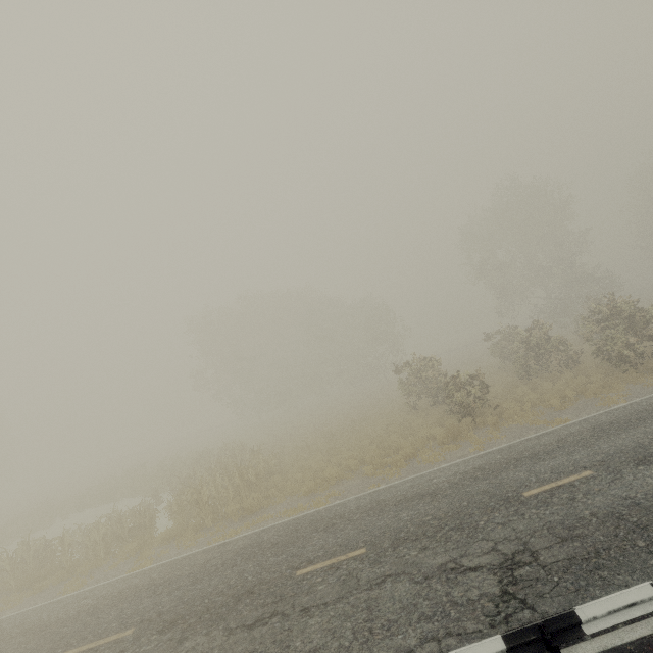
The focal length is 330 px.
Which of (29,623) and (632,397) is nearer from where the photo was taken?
(29,623)

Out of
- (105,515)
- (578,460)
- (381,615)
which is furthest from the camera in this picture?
(105,515)

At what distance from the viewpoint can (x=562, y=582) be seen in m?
5.36

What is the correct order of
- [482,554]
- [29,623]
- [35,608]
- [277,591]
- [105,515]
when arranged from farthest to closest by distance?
[105,515] → [35,608] → [29,623] → [277,591] → [482,554]

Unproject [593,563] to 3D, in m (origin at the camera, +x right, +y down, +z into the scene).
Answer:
(4.50, 4.00, 5.50)

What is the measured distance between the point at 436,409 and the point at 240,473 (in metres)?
11.6

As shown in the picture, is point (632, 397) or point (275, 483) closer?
point (632, 397)

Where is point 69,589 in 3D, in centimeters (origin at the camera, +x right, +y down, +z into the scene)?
(-919, 940, 1169)

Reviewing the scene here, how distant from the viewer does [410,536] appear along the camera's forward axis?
786 cm

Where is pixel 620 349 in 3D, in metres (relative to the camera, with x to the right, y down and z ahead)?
(13.33, 1.04, 14.79)

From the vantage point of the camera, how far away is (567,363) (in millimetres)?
19875

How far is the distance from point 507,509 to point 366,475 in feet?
21.8

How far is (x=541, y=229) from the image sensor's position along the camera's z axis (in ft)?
112

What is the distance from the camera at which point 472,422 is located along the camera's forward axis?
1503 cm

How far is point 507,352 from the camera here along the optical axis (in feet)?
82.8

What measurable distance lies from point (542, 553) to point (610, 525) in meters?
1.44

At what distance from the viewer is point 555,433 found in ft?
36.4

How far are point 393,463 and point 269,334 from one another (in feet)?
105

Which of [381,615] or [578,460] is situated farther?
[578,460]

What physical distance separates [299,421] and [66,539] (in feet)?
67.1
